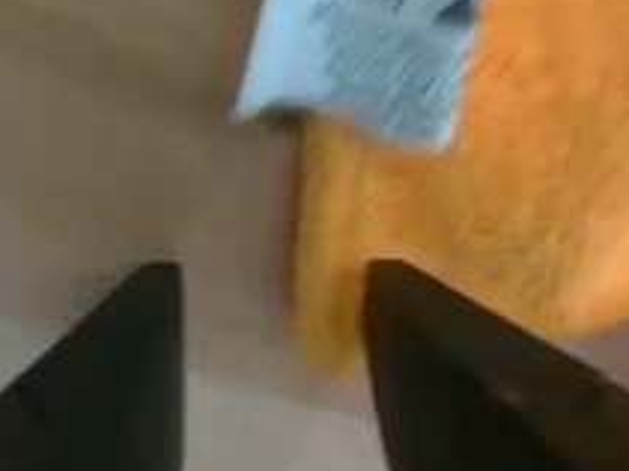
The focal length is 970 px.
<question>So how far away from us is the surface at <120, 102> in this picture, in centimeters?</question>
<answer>8.6 centimeters or so.</answer>
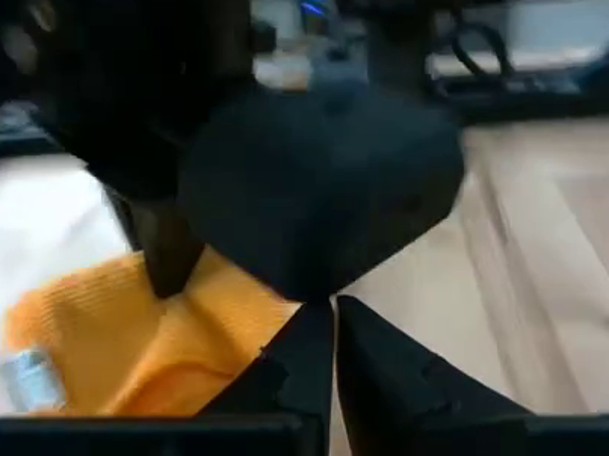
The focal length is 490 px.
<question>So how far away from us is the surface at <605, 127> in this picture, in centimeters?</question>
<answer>36.9 centimeters or so.</answer>
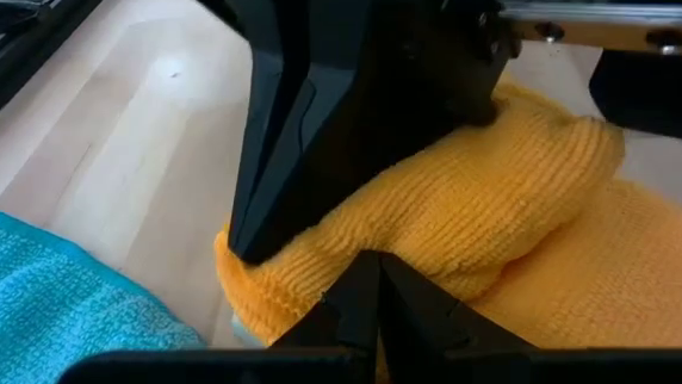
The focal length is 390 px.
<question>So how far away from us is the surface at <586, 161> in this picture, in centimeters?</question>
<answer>9.4 centimeters or so.</answer>
